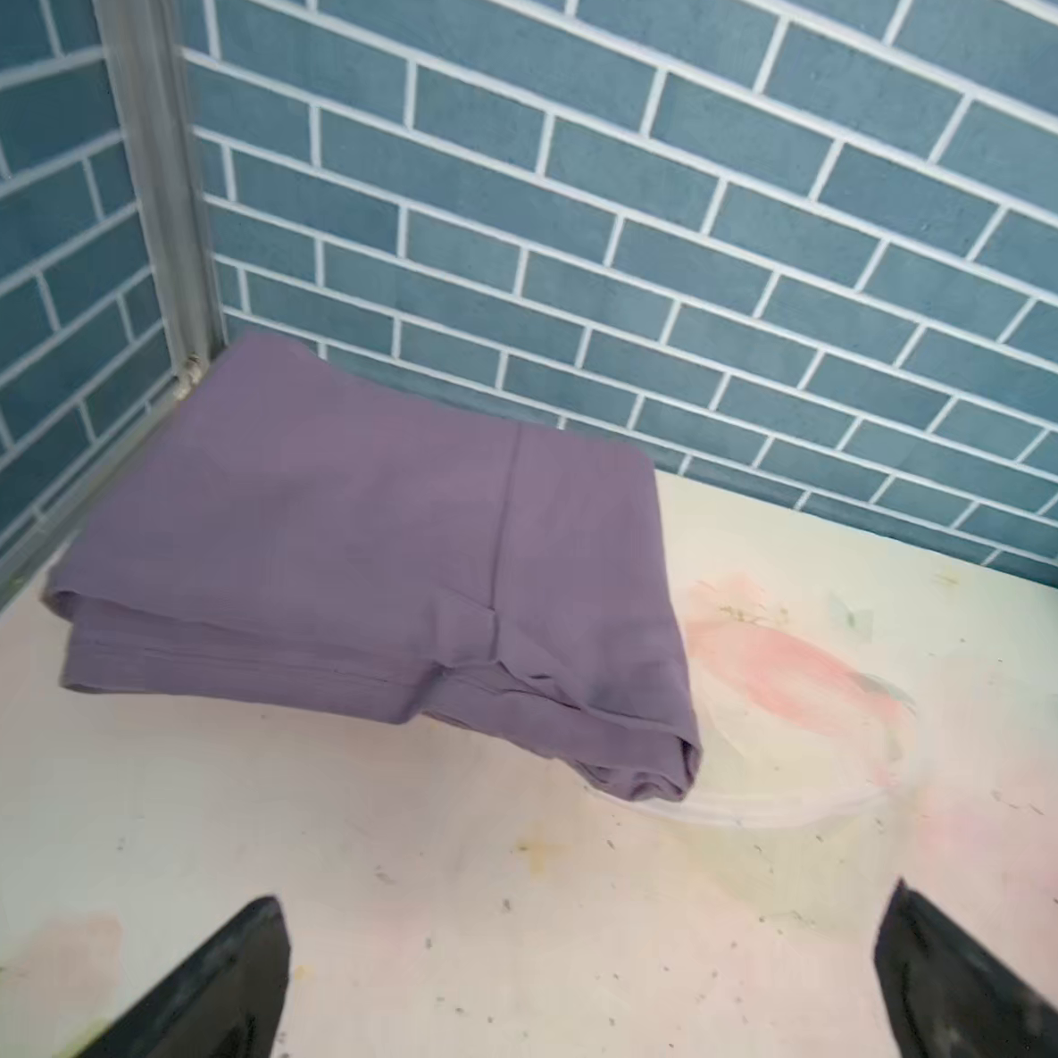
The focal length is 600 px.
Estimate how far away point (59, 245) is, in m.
0.357
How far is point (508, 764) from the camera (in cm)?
31.9
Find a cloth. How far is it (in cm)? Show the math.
Pixel: (354, 550)
Edges: (103, 498), (672, 611)
Apparent size = sqrt((672 - 103)**2 + (611 - 498)**2) = 580 px
Real size ~ 31.5 cm
Depth = focal length * real size / apparent size = 600 * 31.5 / 580 = 32.6 cm
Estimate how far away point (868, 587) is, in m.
0.500
